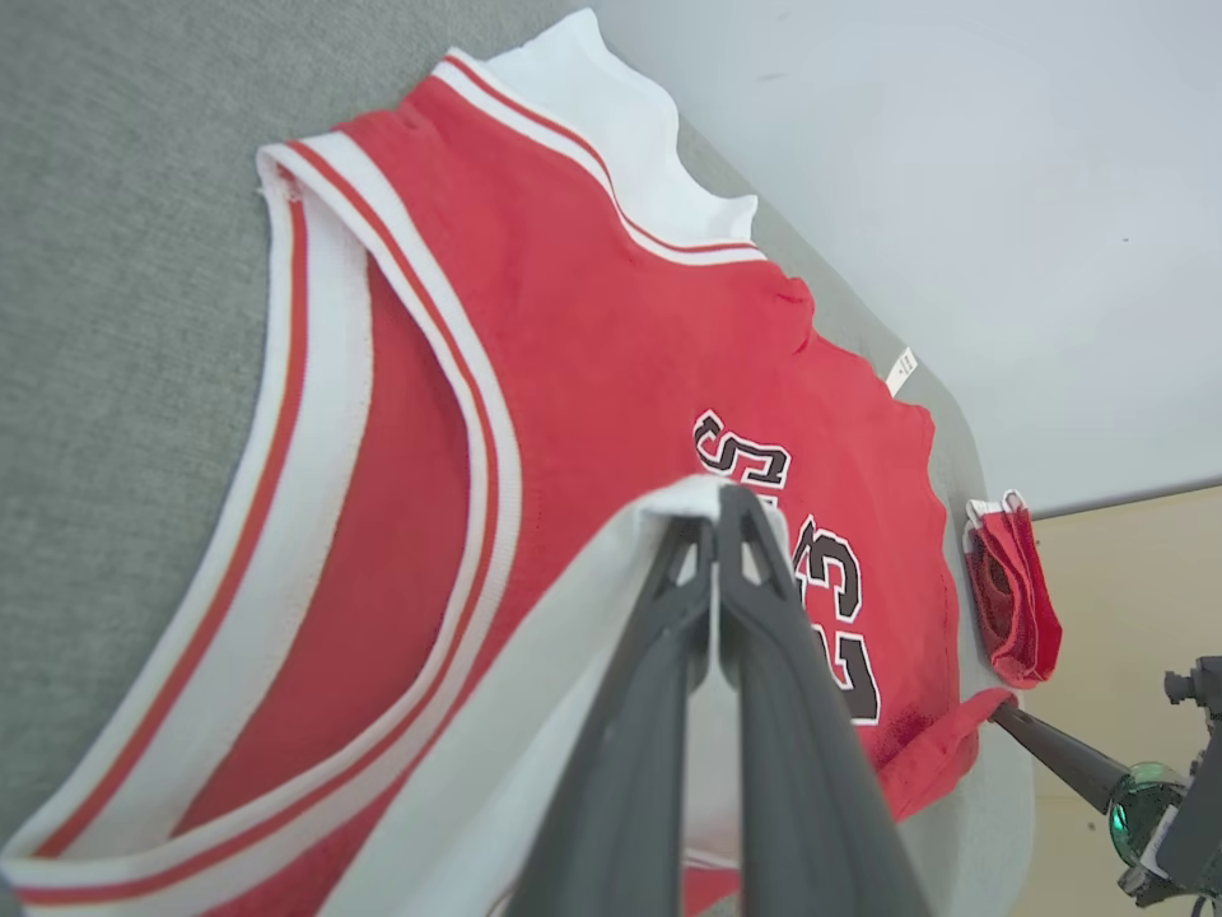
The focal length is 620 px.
Query: I'm curious, is the red cloth at (1022, 632) narrower than 7.9 cm? Reply YES or NO.
Result: YES
Query: Toward the red cloth at (1022, 632) in the image: is the garment at (547, 352) moved up or down?
Result: down
Query: Which way should someone move the red cloth at (1022, 632) so it appears centred left-to-right in the photo, with the camera unchanged?
Result: left
Query: So to get the red cloth at (1022, 632) to the garment at (547, 352), are we moving it closer to the camera or farther from the camera?
Result: closer
Query: which direction does the garment at (547, 352) need to be dragged to reach the red cloth at (1022, 632), right or left?
Result: right
